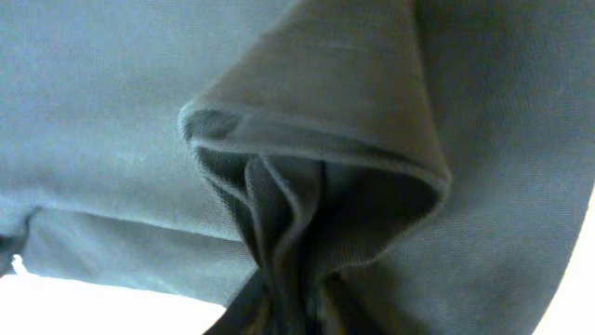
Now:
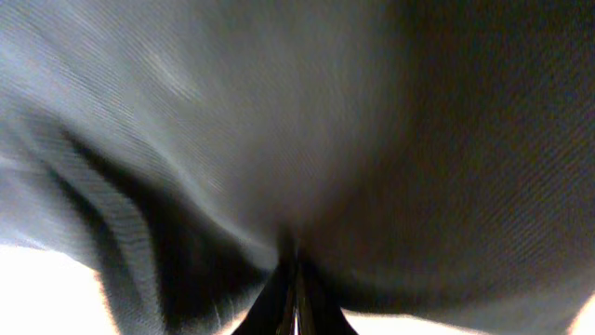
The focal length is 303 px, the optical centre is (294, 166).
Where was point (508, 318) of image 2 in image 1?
out of view
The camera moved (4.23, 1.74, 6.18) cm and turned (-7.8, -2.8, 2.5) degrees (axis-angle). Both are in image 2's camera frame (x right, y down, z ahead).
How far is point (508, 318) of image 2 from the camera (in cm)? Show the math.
Match in image 1: out of view, so can't triangulate
Estimated depth ≈ 9.1 cm
